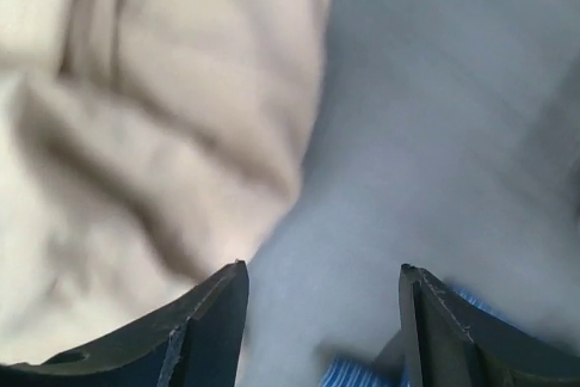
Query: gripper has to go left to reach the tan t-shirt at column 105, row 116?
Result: Yes
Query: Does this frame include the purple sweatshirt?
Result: No
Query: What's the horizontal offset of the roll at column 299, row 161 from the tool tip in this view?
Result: Not in frame
